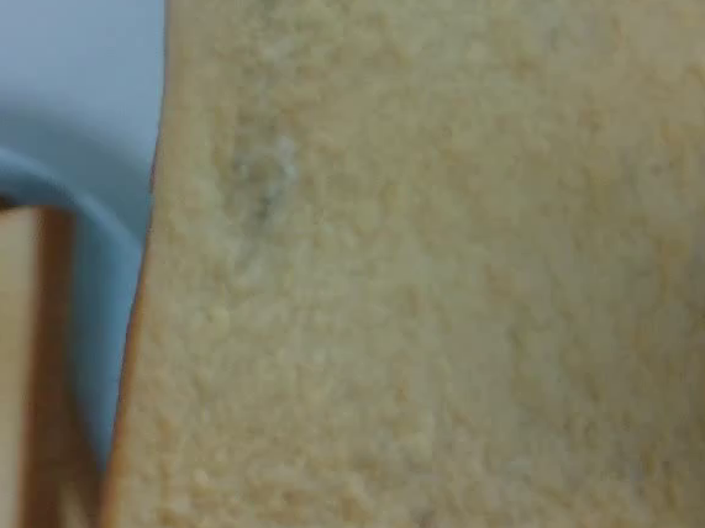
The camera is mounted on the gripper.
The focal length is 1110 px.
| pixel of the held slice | column 541, row 202 |
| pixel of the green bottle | No green bottle in view. |
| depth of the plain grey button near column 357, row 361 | Not in frame. |
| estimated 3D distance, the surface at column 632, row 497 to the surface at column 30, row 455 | 15.7 centimeters. |
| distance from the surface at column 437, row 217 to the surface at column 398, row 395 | 2.3 centimeters. |
